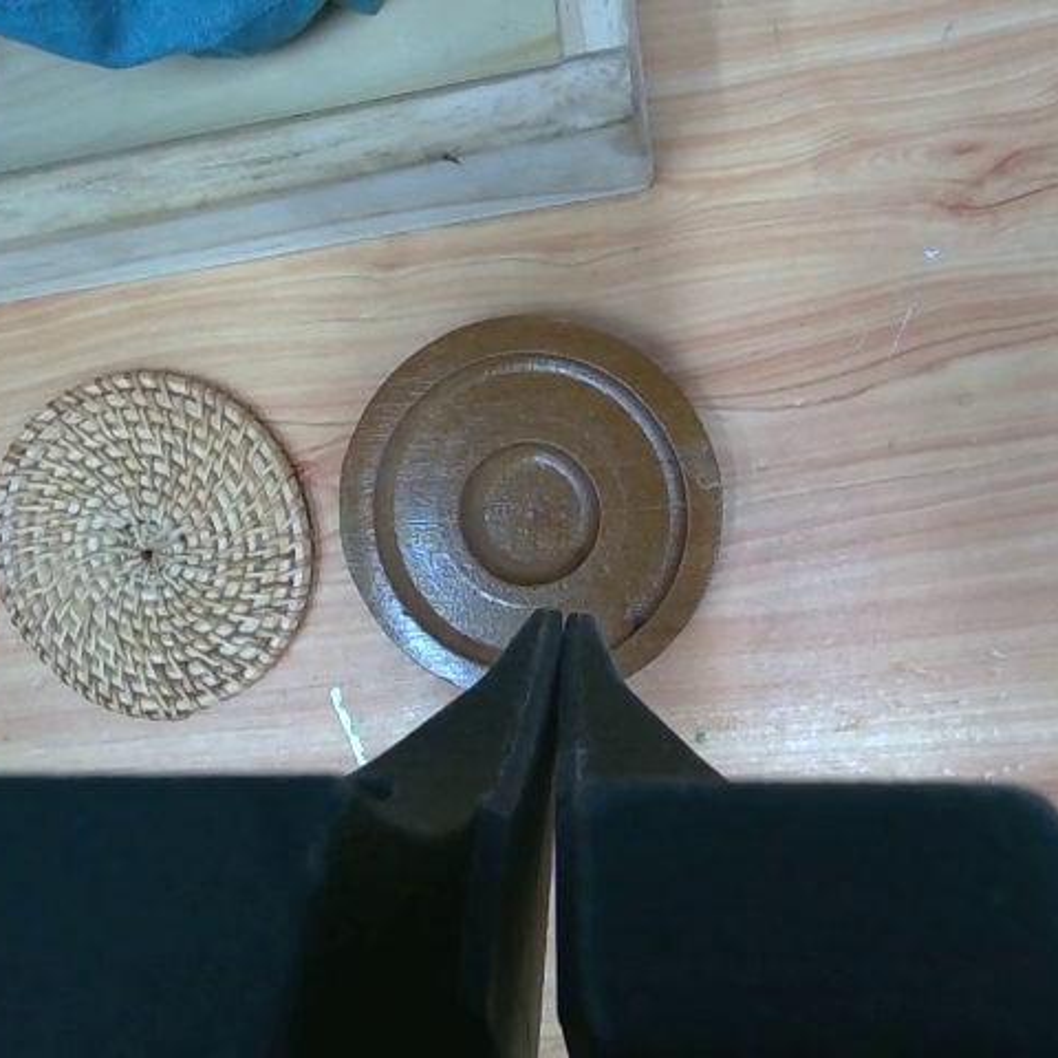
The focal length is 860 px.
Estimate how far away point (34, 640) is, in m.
0.270
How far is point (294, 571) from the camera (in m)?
0.257
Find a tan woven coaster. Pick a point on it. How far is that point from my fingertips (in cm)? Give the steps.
Where the fingertips would meet: at (562, 636), depth ≈ 14.9 cm
Tan woven coaster: at (148, 519), depth ≈ 26.1 cm
Ahead = object depth − fingertip depth = 26.1 − 14.9 = 11.2 cm
Right of the fingertips ≈ -13.1 cm
Down from the fingertips ≈ -2.1 cm
Total distance = √(ahead² + right² + down²) = √(11.2² + (-13.1)² + (-2.1)²) = 17.4 cm
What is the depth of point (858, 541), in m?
0.241
